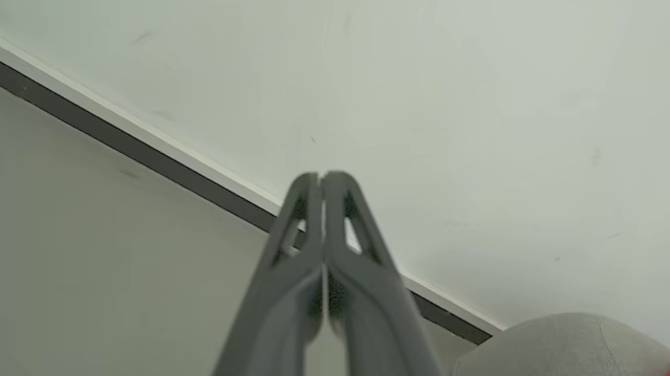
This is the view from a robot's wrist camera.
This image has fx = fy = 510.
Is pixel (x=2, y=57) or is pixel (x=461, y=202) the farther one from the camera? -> pixel (x=461, y=202)
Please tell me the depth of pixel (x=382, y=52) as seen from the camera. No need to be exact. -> 67 centimetres
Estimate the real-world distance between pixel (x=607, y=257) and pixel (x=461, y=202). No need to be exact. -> 29 centimetres
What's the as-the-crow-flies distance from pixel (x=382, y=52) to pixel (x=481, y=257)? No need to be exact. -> 43 centimetres
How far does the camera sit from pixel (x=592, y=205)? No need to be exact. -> 84 centimetres
